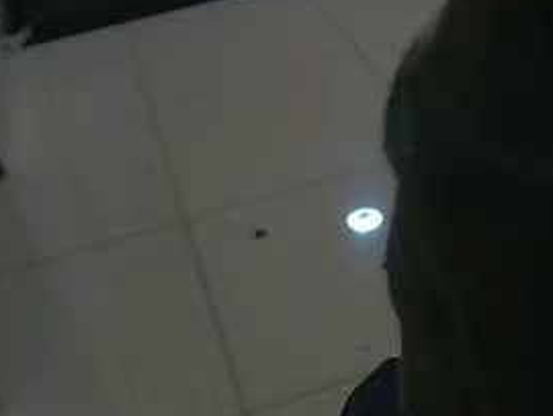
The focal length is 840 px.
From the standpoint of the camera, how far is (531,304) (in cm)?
5.5

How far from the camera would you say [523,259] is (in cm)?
5.5

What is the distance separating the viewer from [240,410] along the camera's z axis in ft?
3.52

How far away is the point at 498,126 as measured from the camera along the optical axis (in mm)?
55

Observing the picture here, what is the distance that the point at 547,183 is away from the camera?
0.171ft

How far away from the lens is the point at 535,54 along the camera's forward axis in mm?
52

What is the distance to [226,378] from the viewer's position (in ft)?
3.70

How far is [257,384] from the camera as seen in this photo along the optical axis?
110.6 centimetres

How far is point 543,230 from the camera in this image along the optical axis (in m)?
0.05
